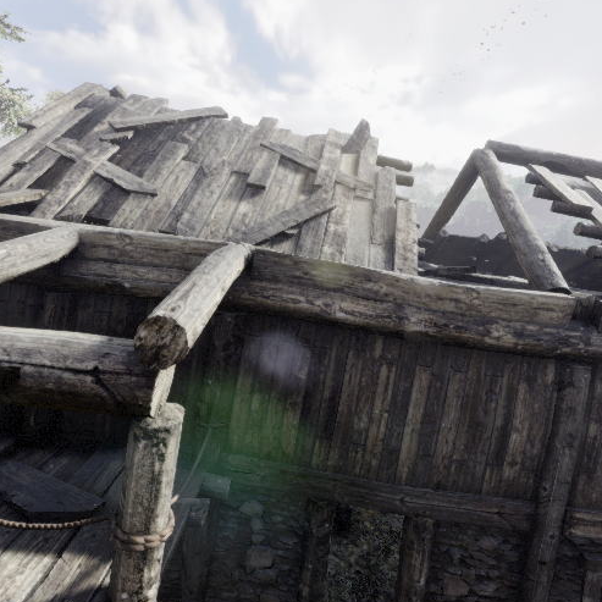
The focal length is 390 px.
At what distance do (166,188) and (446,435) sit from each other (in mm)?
6018

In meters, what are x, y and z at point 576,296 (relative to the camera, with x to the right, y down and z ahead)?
(3.90, -0.07, 5.44)

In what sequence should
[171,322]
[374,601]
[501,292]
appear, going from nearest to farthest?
[171,322] → [501,292] → [374,601]

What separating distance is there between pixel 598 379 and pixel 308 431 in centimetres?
403

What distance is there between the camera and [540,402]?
5.25 m

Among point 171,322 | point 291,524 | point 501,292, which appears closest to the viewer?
point 171,322

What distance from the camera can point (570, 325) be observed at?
5.19m

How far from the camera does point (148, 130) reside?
8213mm

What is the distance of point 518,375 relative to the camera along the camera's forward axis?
5.26 meters

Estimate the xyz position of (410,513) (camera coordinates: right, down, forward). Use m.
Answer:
(1.55, 2.99, 5.43)

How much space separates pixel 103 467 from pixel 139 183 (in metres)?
4.54

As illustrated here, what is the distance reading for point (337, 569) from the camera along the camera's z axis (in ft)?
27.2

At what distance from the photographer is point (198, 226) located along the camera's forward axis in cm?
641

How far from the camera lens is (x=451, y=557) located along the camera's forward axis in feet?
17.8

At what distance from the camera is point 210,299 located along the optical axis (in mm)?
3617

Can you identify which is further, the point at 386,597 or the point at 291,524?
the point at 386,597

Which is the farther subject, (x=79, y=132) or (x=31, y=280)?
(x=79, y=132)

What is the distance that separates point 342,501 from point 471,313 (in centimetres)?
317

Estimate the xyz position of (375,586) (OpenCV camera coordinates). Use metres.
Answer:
(1.57, 5.99, 8.08)

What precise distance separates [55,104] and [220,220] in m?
4.95

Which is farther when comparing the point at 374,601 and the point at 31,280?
the point at 374,601

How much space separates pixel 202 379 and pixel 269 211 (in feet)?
10.3

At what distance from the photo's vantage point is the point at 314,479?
5.44m
